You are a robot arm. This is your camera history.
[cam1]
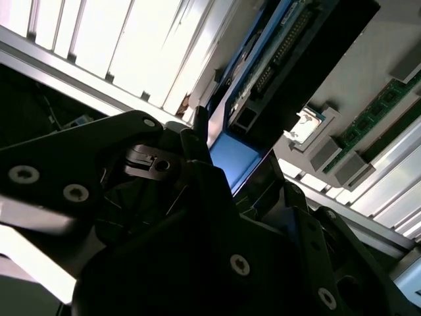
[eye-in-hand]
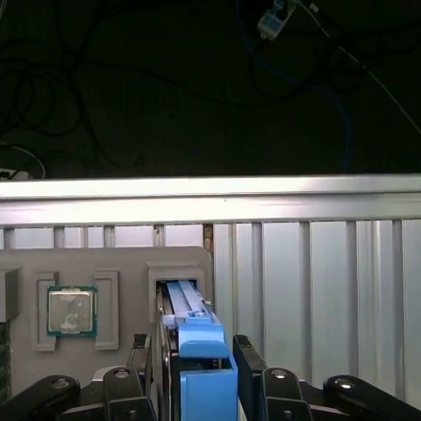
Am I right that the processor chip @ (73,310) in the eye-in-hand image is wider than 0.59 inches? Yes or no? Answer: yes
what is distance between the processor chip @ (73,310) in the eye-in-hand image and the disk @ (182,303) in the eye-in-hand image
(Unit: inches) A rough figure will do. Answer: 4 inches
